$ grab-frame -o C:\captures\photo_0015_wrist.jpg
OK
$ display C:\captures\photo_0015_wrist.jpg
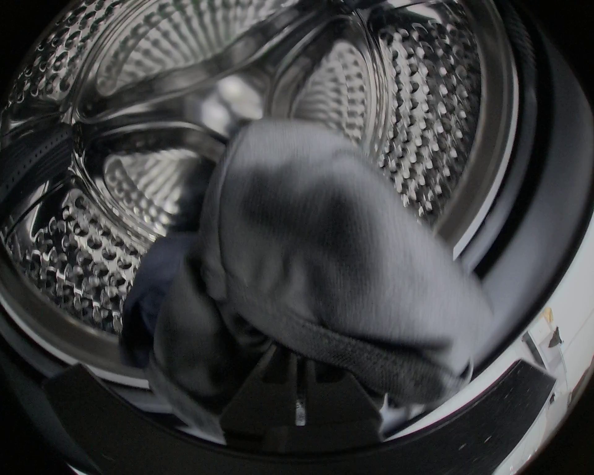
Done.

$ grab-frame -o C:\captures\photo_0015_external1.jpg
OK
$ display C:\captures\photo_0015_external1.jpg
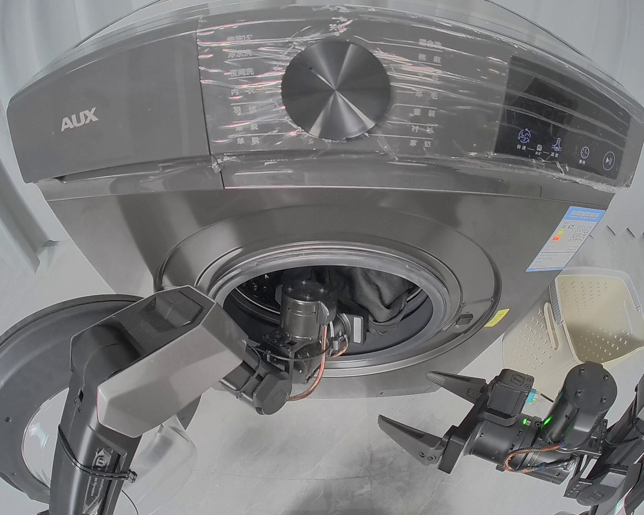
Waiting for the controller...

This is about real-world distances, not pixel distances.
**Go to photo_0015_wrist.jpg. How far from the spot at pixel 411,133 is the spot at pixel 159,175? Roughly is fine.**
38 centimeters

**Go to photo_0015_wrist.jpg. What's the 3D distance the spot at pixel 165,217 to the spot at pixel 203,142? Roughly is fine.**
14 centimeters

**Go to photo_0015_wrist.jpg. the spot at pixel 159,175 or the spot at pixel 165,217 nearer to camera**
the spot at pixel 159,175

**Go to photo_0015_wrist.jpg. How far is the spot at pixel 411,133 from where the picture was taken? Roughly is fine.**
19 centimeters

